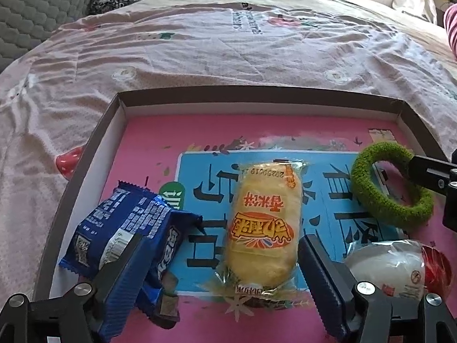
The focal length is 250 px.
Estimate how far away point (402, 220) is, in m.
0.14
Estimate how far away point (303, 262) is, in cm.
10.6
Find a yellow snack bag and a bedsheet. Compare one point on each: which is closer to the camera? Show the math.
Yellow snack bag: at (261, 244), depth: about 12.6 cm
Bedsheet: at (157, 33), depth: about 39.8 cm
Depths: 12.6 < 39.8
Answer: yellow snack bag
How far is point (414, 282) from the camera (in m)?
0.09
